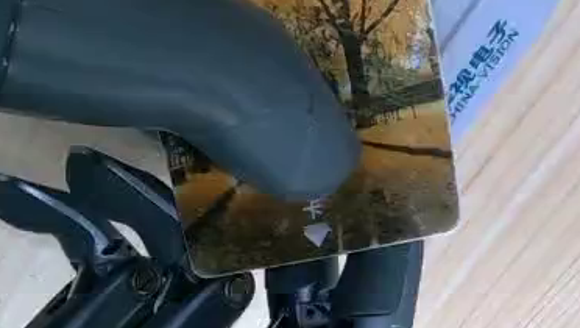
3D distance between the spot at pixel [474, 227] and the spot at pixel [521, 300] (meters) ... 0.037
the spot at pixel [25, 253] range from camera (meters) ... 0.186
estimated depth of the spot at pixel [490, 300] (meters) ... 0.205
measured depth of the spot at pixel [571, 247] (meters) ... 0.200
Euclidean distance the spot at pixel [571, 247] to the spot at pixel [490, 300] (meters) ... 0.030
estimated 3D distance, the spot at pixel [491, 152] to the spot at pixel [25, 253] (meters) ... 0.128
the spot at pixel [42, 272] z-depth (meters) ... 0.188
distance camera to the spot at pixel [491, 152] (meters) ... 0.179
